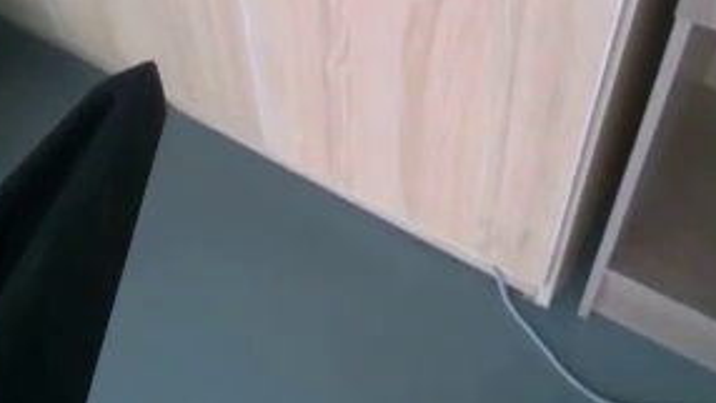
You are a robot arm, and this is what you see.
viewer distance to pixel (x=286, y=299): 114 centimeters
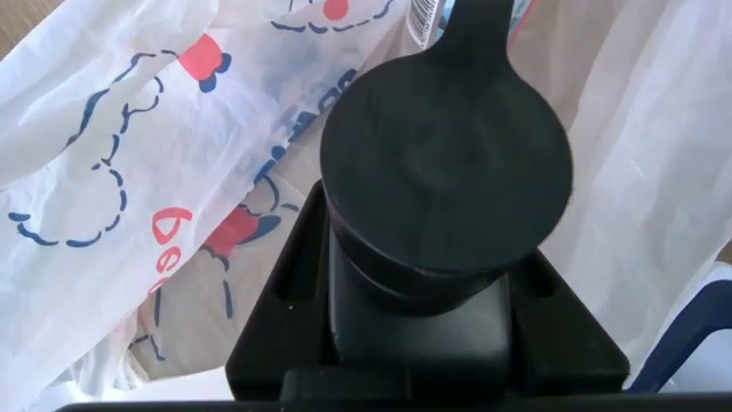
viewer distance to the printed bag seen at (x=136, y=149): 13 centimeters
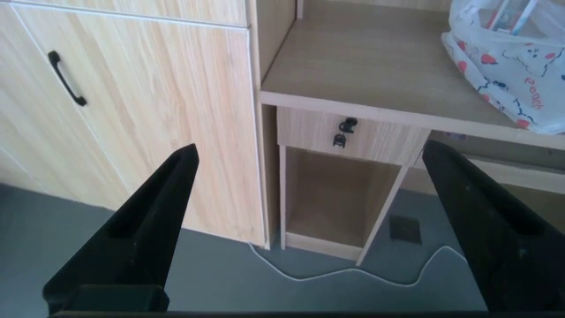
viewer distance to pixel (x=531, y=263): 7 centimeters
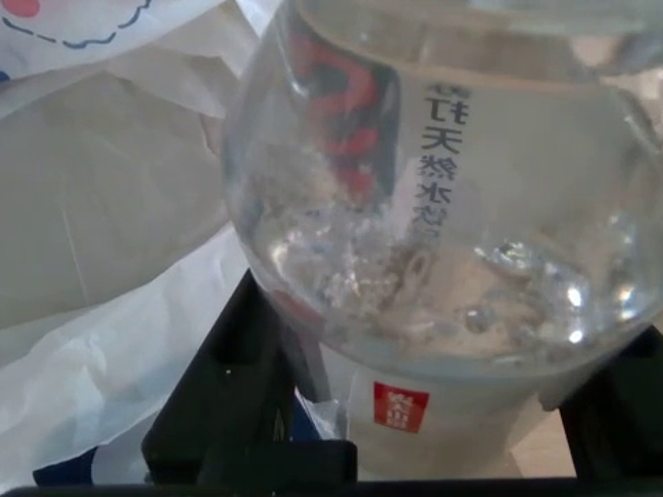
viewer distance to pixel (x=76, y=409): 12 centimeters
